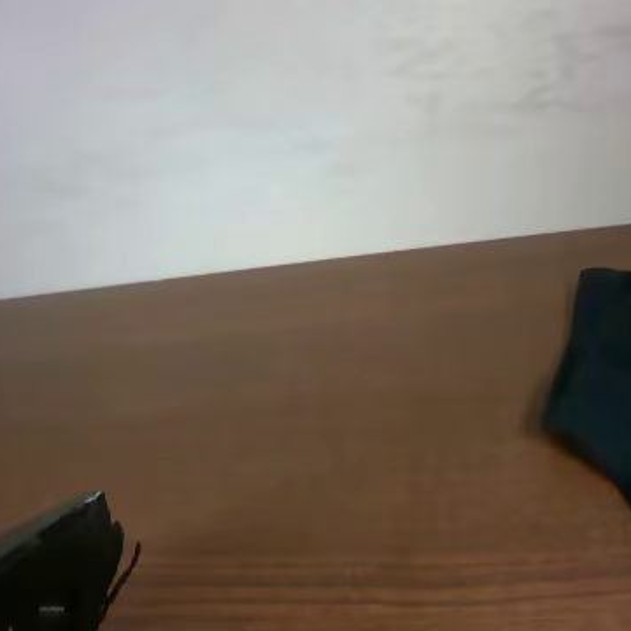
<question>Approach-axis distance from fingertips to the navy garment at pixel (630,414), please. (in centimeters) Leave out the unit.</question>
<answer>20.6</answer>
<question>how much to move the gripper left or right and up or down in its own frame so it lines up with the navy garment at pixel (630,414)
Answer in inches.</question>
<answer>5.8 to the right; 4.7 down</answer>
